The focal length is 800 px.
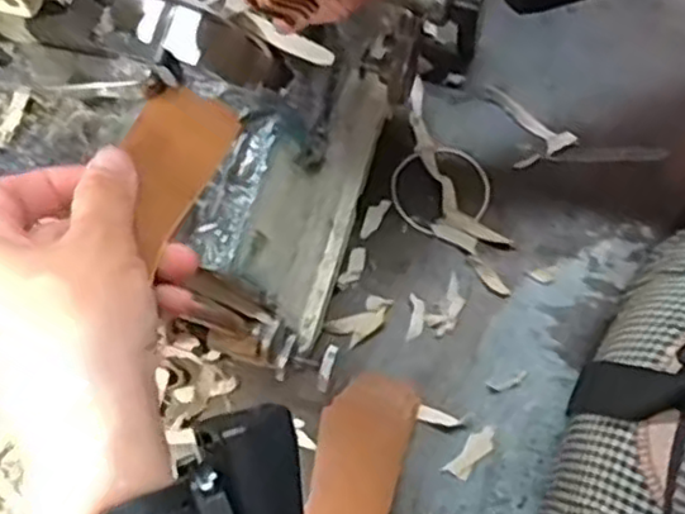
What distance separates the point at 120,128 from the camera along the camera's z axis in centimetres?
34.0

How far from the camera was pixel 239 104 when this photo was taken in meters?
0.347

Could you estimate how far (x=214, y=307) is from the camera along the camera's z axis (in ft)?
1.138

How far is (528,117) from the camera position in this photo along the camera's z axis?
0.474 m

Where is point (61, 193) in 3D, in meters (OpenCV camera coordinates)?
(-0.102, -0.022, 0.311)

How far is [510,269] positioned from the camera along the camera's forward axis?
0.449 metres

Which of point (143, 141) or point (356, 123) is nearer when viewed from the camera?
point (143, 141)

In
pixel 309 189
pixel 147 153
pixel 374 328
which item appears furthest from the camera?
pixel 374 328

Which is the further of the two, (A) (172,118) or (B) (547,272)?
(B) (547,272)

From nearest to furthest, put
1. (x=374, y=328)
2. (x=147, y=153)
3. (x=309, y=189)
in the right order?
(x=147, y=153) < (x=309, y=189) < (x=374, y=328)

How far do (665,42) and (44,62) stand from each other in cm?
34.9

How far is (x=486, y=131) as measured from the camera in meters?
0.476

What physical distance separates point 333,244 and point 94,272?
0.673 feet

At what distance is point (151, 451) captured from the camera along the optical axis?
0.235 metres

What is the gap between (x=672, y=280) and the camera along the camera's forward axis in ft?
1.069

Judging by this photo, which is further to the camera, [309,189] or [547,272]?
[547,272]

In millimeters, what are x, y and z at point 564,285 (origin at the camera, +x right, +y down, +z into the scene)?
(126, 16, 443)

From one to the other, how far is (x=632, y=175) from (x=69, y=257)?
0.328 metres

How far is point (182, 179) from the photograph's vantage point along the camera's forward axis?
1.046ft

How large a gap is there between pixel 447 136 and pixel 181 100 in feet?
0.615

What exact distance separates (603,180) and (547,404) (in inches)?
5.40

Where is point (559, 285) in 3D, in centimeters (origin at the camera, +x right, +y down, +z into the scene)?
(12.3, 1.6, 44.4)

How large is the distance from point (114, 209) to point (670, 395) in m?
0.206
